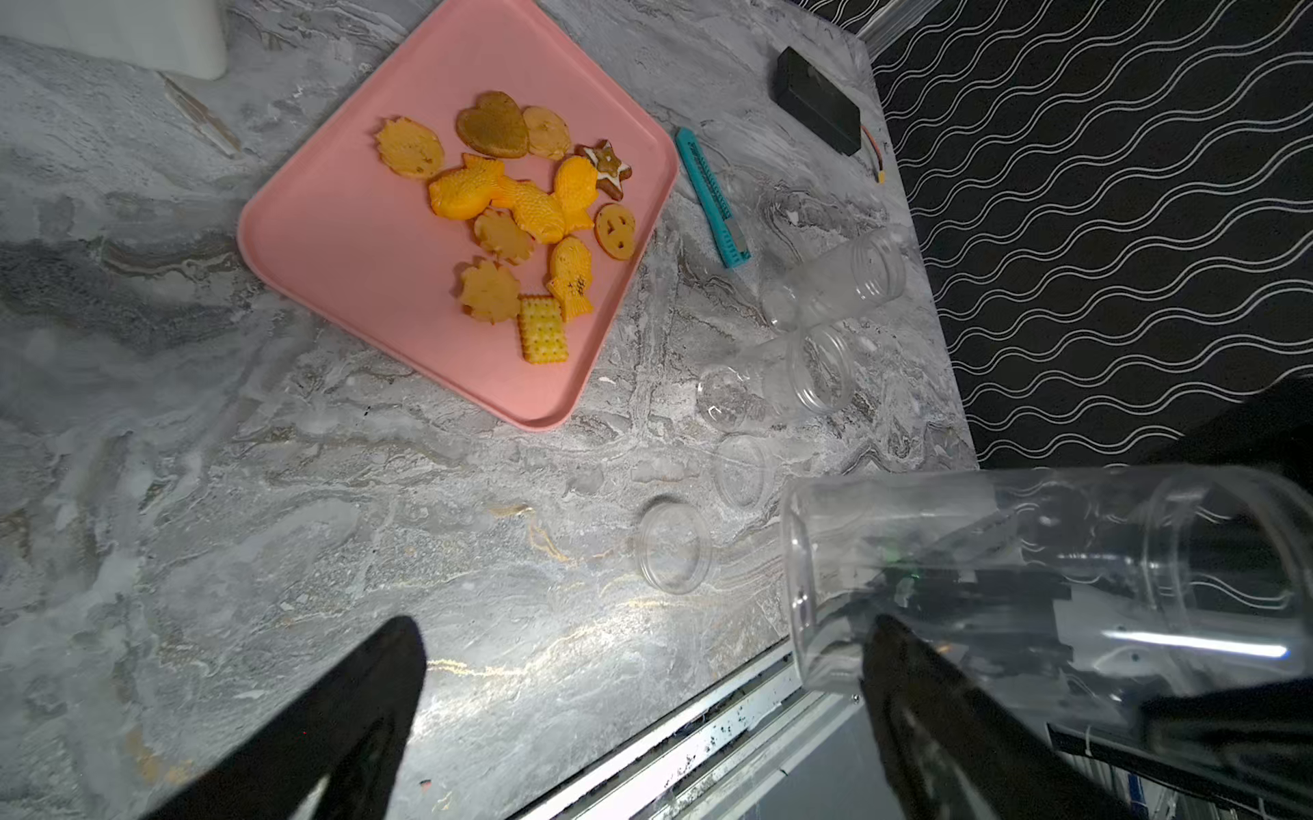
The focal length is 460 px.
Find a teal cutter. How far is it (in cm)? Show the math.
Position in the image: (709, 196)
Edges: (683, 128), (740, 267)
Apparent size = sqrt((740 - 683)^2 + (267 - 128)^2) = 150 px
True size: about 14.4 cm
Depth = focal length * true size / apparent size = 460 * 14.4 / 150 = 44.2 cm
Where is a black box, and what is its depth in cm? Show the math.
Position in the image: (818, 100)
Edges: (774, 66), (863, 146)
Apparent size = sqrt((863 - 774)^2 + (146 - 66)^2) = 120 px
True size: about 15.5 cm
Depth = focal length * true size / apparent size = 460 * 15.5 / 120 = 59.4 cm
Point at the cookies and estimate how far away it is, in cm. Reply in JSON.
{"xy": [518, 206], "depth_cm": 34.4}
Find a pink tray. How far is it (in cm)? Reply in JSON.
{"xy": [340, 234], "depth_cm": 28.7}
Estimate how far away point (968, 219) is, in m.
0.70
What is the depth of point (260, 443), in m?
0.25
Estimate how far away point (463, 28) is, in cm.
36.3
